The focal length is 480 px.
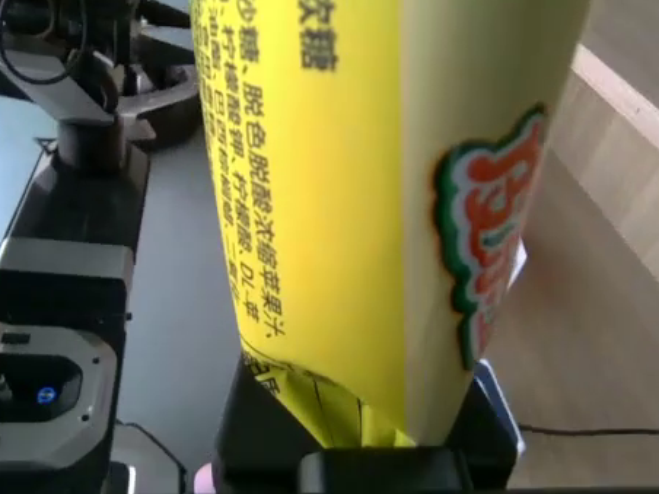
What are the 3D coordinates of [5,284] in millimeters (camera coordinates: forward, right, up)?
(477, -347, -41)

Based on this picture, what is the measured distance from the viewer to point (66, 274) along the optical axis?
50.2cm

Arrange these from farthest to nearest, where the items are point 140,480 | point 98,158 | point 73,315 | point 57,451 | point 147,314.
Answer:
1. point 147,314
2. point 140,480
3. point 98,158
4. point 73,315
5. point 57,451

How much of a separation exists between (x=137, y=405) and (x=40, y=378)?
0.816 metres

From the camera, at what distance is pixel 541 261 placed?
66.9cm

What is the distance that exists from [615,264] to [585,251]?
0.039 m

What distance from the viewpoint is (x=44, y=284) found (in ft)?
1.605

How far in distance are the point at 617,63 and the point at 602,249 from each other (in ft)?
0.935

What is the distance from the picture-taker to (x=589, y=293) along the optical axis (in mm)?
633

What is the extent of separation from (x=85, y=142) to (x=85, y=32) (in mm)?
144

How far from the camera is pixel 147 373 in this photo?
48.83 inches

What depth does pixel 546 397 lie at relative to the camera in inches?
20.85

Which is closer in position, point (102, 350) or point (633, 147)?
point (102, 350)

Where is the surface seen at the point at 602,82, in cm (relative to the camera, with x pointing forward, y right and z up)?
(49.0, 26.6, 16.2)

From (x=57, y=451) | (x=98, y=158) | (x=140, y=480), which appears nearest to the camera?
(x=57, y=451)

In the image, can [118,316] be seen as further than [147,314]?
No

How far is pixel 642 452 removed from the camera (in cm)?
49.3

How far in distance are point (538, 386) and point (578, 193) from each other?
0.367m

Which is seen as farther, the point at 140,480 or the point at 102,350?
the point at 140,480

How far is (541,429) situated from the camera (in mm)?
504

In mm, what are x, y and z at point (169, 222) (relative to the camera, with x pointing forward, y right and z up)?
(1627, -562, 87)

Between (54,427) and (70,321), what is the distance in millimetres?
119

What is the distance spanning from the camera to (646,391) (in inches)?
21.26
